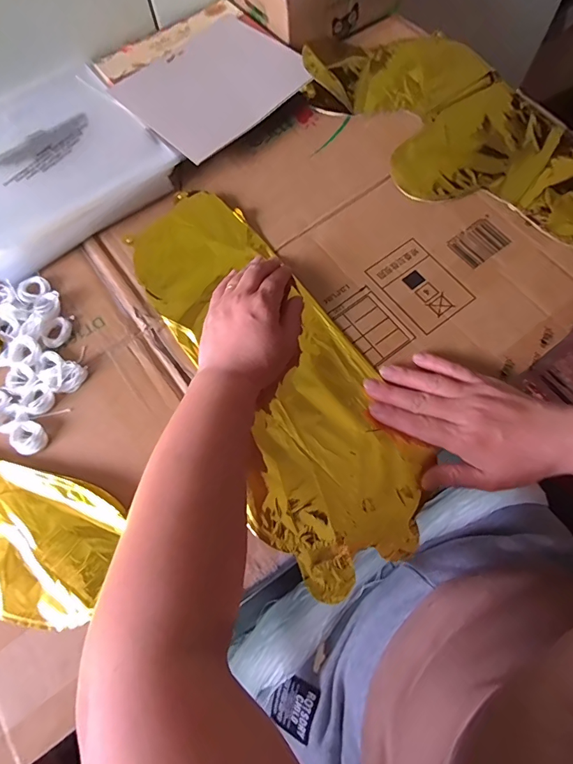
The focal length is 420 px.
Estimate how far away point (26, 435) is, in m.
0.357
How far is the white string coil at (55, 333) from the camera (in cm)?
39.9
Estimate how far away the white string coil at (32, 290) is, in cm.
41.7
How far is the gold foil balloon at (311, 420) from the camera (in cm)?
39.2
